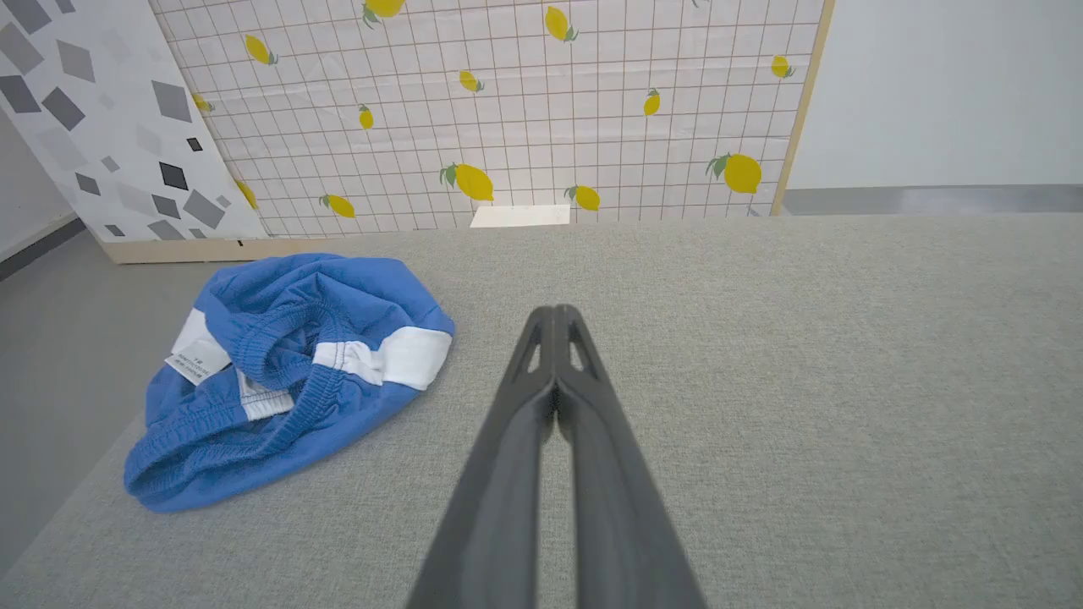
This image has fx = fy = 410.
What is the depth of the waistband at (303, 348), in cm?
24.5
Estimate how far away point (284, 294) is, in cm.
27.7
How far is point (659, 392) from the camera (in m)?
0.25
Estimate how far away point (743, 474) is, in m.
0.21
